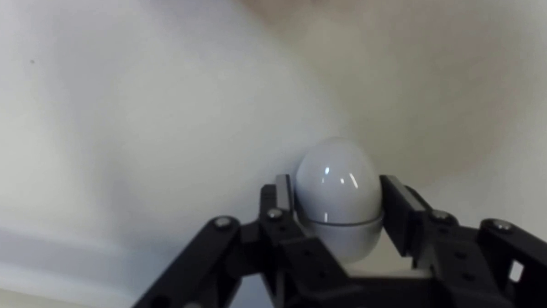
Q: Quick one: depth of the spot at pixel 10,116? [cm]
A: Maybe 15.8 cm.
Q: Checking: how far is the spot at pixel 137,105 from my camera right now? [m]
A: It's roughly 0.159 m from the lens.
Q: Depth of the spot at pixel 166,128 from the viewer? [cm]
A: The camera is 16.1 cm from the spot at pixel 166,128.
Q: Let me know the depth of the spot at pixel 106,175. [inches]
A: Close to 6.5 in.
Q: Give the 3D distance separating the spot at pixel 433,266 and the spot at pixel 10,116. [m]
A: About 0.188 m.
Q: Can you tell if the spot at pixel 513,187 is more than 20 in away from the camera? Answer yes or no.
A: No
